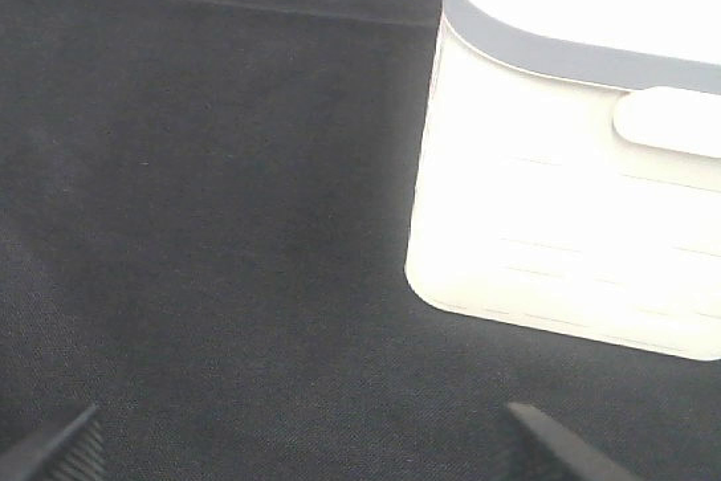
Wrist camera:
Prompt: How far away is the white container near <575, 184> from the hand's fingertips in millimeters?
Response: 267 millimetres

